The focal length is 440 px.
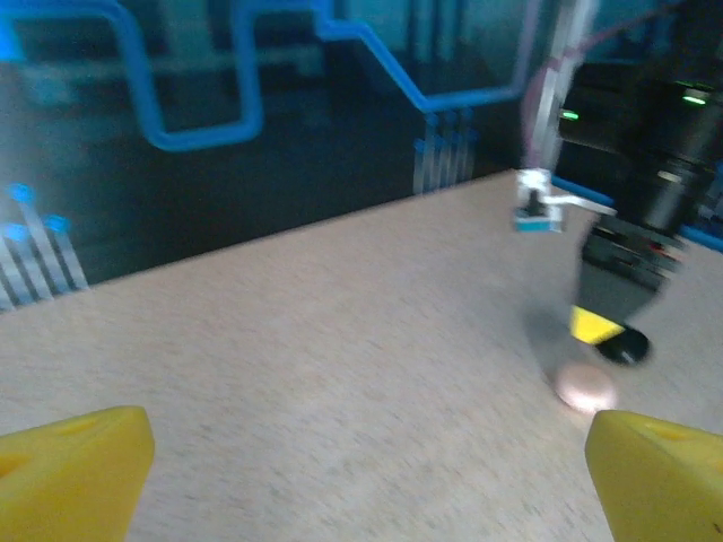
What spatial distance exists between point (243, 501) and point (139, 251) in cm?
34.9

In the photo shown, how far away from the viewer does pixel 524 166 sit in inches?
33.72

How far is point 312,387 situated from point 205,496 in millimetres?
120

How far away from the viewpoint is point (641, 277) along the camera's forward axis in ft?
1.057

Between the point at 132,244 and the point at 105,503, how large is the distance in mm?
507

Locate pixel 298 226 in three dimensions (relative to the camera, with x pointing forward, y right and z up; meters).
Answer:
(0.642, -0.091, 0.064)

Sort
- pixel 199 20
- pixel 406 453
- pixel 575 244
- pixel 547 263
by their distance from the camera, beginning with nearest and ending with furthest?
1. pixel 406 453
2. pixel 199 20
3. pixel 547 263
4. pixel 575 244

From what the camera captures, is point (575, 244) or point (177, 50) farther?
point (575, 244)

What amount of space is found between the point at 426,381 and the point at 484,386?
51 millimetres

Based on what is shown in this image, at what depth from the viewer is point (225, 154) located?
537 mm

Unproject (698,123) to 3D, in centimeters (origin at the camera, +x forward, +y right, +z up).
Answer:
(30.8, 23.9, 10.4)

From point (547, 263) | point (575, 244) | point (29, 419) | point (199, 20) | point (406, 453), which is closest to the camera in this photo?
point (406, 453)

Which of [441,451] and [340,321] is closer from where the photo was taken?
[441,451]

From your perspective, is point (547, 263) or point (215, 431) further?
point (547, 263)

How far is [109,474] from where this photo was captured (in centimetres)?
8.0

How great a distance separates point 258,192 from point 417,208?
0.255 meters

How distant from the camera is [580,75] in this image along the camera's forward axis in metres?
0.373

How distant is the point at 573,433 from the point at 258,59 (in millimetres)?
501

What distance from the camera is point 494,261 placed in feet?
1.864

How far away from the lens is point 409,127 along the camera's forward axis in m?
0.666

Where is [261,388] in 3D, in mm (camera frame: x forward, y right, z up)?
(390, -89, -105)

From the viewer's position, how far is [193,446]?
34.1 centimetres

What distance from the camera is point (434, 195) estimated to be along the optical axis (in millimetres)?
743
